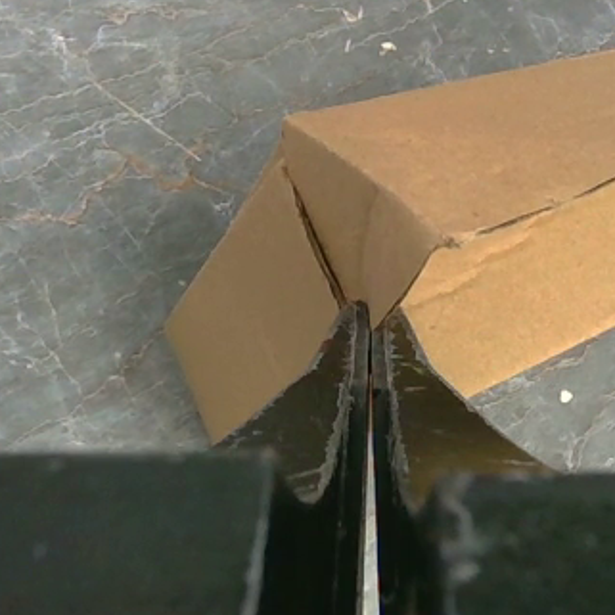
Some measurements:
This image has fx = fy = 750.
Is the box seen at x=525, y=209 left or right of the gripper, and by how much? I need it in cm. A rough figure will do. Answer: 3 right
